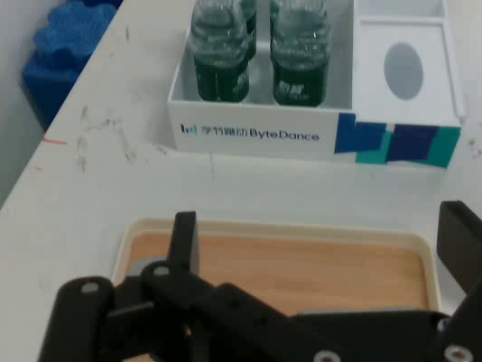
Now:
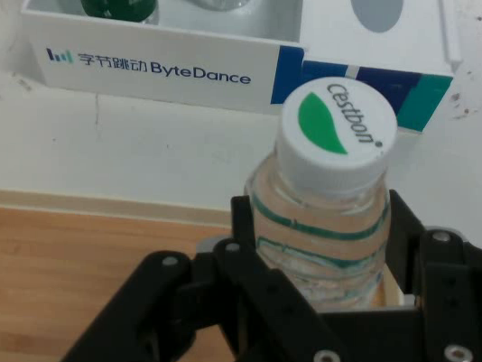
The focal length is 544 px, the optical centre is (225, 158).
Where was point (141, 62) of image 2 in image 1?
[243, 130]
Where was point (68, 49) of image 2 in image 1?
[195, 124]
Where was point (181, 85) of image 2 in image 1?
[271, 144]
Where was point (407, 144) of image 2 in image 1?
[436, 179]
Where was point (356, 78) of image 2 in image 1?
[394, 132]
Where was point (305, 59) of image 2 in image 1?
[357, 120]
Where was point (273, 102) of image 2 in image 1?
[335, 152]
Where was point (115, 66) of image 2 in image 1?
[226, 133]
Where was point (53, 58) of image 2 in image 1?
[184, 130]
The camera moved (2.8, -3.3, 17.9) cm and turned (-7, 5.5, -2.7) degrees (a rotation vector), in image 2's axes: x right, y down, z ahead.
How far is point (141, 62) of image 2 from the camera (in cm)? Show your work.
In image 1: (243, 130)
Lens distortion: small
Corrected for the turn = (243, 130) rotated by (7, -5.5, 2.7) degrees = (193, 62)
Disparity in x = 193 − 141 = 52 px
Pixels from centre = 193 − 225 = -32 px
Depth = (focal length × move right − pixels from centre × move ahead) ÷ disparity = (544 × 2.8 − (-32) × 17.9) ÷ 52 = (1523.2 − (-572.8)) ÷ 52 = 2096 ÷ 52 = 40.3 cm
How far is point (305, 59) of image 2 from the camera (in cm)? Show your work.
In image 1: (357, 120)
Lens distortion: small
Corrected for the turn = (357, 120) rotated by (7, -5.5, 2.7) degrees = (308, 59)
Disparity in x = 308 − 305 = 3 px, too small to triangulate
Depth ≈ 36.8 cm
